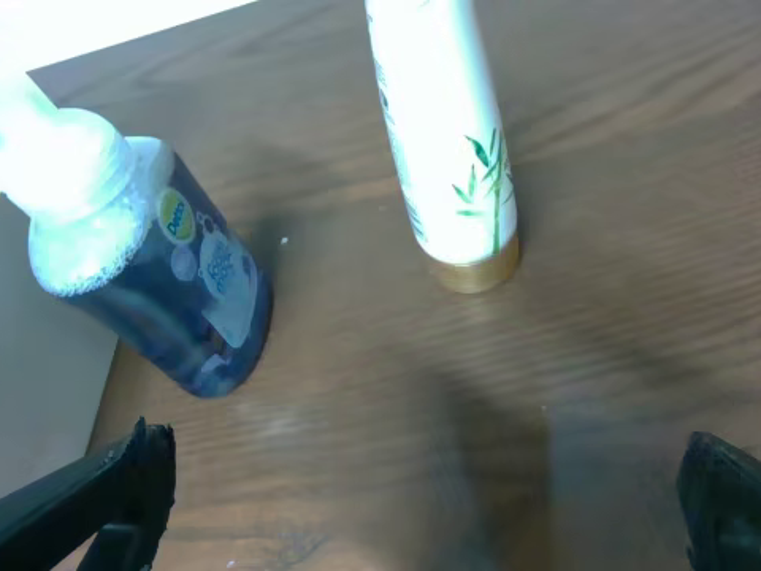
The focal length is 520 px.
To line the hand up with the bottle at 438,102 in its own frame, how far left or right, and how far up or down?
Right by 0.2 in / up by 2.2 in.

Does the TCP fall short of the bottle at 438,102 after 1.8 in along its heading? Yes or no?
Yes.

